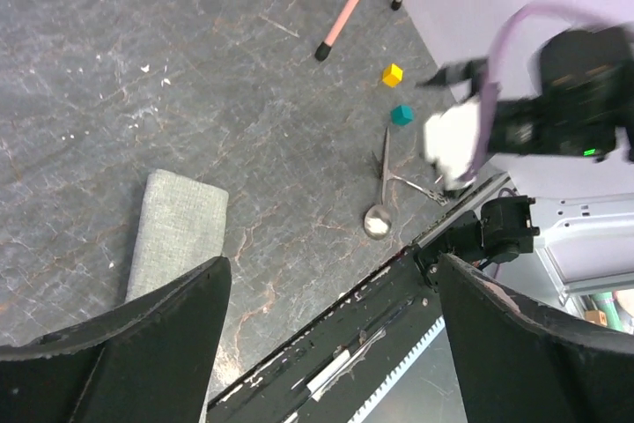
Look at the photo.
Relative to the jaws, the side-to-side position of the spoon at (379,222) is 6.6 cm to the right.
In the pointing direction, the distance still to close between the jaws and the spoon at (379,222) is 26.9 cm.
